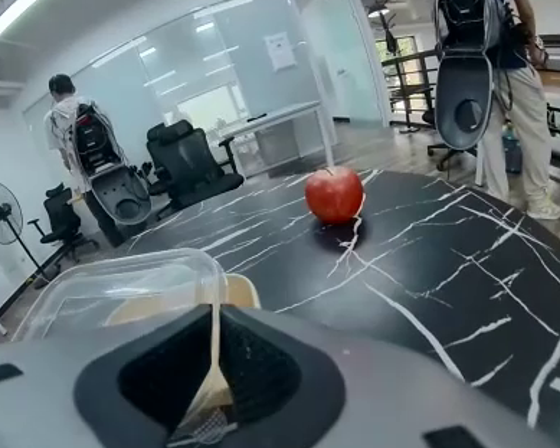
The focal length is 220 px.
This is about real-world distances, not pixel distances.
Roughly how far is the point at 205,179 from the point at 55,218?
8.059 ft

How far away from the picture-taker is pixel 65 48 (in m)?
1.461

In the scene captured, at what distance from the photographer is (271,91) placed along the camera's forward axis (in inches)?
105.55

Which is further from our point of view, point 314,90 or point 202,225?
point 314,90

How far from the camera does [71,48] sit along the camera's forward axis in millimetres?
1500

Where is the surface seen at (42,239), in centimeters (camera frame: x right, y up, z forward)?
(-289.7, -30.9, 169.4)

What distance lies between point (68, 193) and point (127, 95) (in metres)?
1.720

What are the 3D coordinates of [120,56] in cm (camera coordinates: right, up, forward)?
(-198.7, 224.0, 184.5)

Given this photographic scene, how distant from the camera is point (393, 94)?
11.200 feet

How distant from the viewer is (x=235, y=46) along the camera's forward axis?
2.282 meters

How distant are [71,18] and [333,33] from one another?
13.294 feet

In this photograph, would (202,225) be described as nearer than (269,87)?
Yes

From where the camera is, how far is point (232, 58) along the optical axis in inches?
92.15

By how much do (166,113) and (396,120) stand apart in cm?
356.6

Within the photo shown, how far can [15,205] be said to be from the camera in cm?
145.8

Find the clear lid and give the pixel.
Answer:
(117, 281)

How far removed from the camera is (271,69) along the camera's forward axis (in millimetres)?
2554
